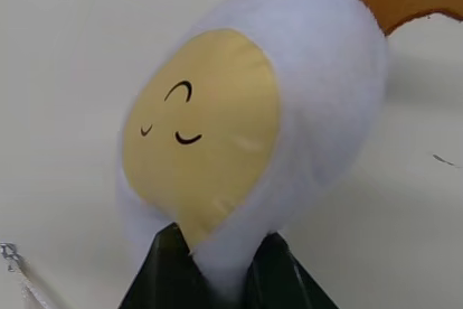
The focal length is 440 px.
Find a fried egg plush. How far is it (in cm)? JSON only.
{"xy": [252, 134], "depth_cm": 7.1}
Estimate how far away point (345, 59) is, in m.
0.075
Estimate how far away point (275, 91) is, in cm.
7.2
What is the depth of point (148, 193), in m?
0.088
